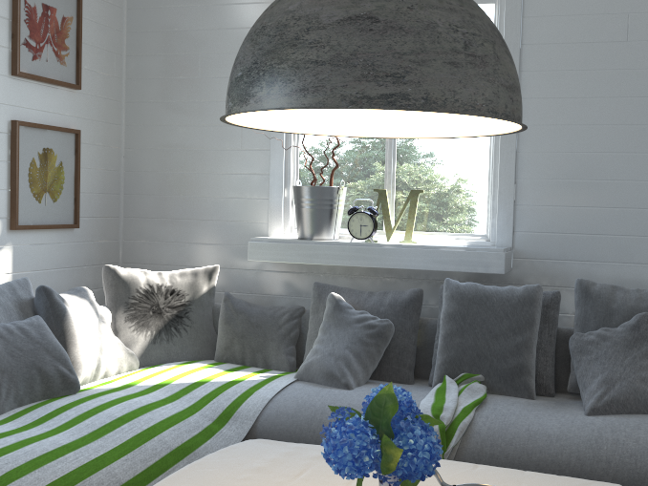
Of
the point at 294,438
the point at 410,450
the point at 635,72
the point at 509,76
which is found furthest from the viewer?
the point at 635,72

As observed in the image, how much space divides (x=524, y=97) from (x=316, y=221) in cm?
135

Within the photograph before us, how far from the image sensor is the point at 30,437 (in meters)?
3.15

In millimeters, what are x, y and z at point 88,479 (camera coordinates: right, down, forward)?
(-809, 816, 2950)

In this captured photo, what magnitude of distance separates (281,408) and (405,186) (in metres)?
1.68

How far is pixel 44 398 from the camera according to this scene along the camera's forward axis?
3.72 meters

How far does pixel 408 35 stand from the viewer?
1406 millimetres

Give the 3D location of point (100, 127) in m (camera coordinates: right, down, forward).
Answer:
(-1.37, -0.71, 5.30)

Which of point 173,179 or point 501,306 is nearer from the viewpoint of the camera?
point 501,306

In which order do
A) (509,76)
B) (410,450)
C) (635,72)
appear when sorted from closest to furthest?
(509,76) < (410,450) < (635,72)

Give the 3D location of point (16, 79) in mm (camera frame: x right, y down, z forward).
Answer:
(-1627, -866, 4573)

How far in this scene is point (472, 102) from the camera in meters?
1.43

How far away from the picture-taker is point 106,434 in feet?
10.8

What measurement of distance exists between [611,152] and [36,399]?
3.12 metres

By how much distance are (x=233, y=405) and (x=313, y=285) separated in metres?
1.01

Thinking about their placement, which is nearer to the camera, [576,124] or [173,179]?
[576,124]

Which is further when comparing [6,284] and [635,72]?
[635,72]

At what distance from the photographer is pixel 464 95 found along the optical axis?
142 cm

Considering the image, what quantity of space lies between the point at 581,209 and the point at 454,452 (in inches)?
68.8

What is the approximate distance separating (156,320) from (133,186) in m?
1.17

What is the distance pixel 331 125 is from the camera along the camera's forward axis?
1.95 metres

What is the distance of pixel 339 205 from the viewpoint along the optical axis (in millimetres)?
4877

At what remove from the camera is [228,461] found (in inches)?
92.3
